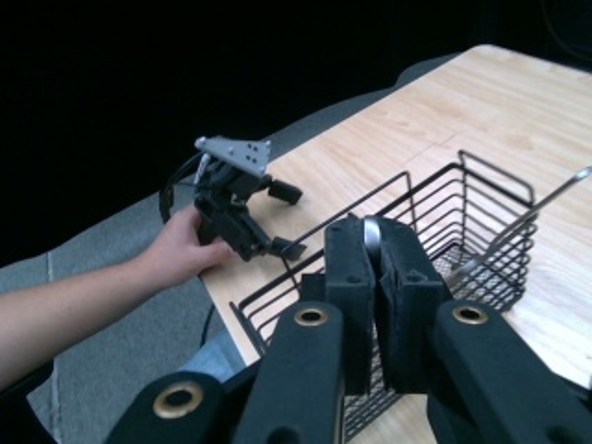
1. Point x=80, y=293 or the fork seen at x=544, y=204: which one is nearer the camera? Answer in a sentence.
The fork seen at x=544, y=204 is closer.
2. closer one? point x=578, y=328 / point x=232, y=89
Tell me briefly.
Point x=578, y=328.
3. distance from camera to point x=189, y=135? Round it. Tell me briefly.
Roughly 144cm from the viewpoint.
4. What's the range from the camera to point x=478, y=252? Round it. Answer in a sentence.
I'd say 39cm.
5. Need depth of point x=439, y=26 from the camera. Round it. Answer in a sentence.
The camera is 158cm from point x=439, y=26.
